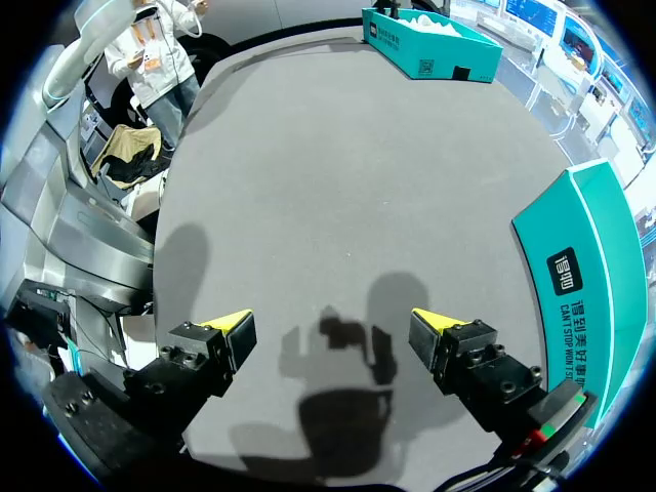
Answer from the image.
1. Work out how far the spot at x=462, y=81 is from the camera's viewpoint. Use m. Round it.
0.40m.
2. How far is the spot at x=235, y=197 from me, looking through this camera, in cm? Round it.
33cm.
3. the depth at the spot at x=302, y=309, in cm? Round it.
25cm.
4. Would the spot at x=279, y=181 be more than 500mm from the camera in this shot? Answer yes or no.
No.
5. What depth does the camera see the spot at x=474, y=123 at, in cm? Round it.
33cm.
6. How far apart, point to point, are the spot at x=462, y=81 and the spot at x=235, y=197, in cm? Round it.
63cm.
